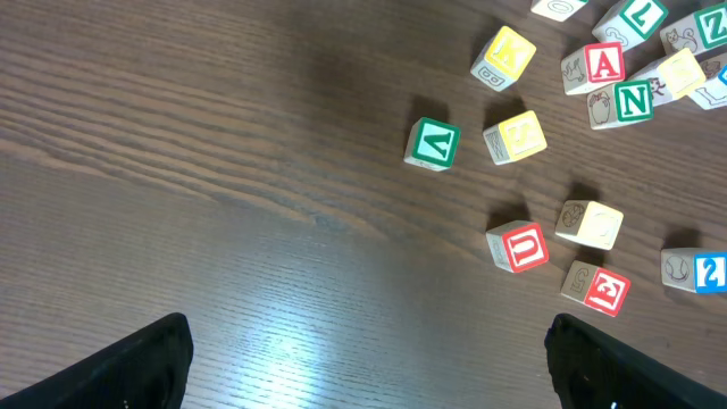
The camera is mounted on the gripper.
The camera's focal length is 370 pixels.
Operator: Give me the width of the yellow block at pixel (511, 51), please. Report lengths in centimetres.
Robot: 3.1
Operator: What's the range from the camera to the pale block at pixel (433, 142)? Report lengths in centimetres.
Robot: 26.1
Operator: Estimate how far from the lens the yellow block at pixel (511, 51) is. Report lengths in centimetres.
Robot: 26.5
